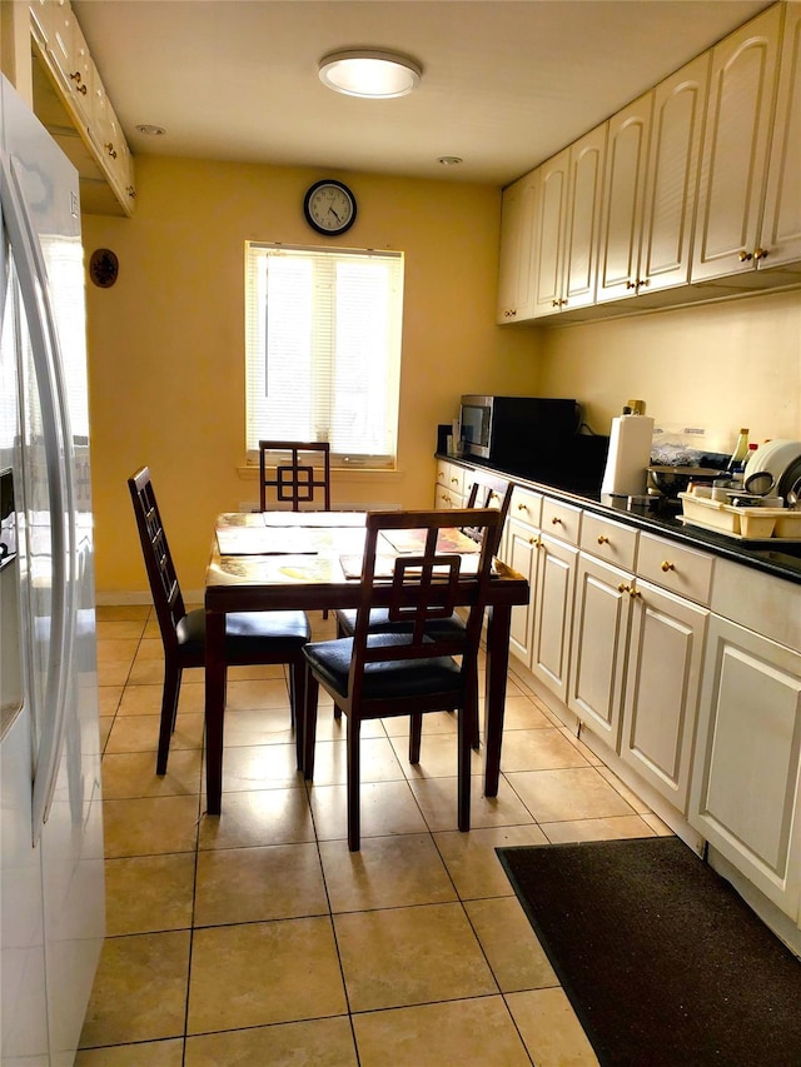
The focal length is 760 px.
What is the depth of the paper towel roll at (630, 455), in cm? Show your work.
Edges: (635, 414), (622, 496)
Real span ≈ 30.3 cm
Apparent span = √((635 - 622)² + (496 - 414)²) = 83 px
Distance from the camera = focal length · real span / apparent span = 760 · 30.3 / 83 = 277.4 cm
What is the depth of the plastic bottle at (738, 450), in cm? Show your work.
Edges: (747, 428), (731, 473)
Real span ≈ 16.5 cm
Apparent span = √((747 - 731)² + (473 - 428)²) = 48 px
Distance from the camera = focal length · real span / apparent span = 760 · 16.5 / 48 = 261.2 cm
